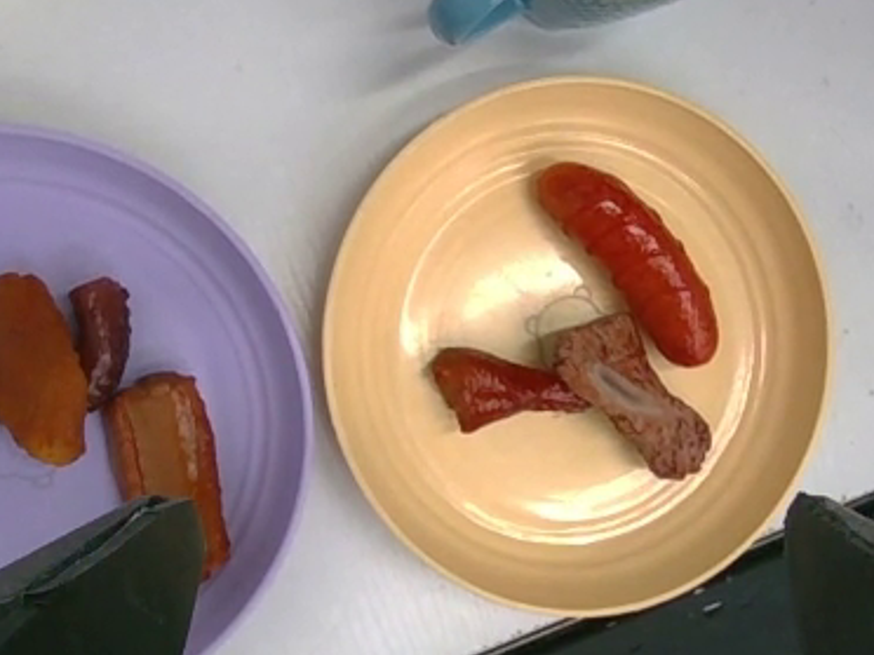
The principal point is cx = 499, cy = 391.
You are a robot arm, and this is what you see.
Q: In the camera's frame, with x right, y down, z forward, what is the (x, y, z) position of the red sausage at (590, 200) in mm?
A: [34, -70, 374]
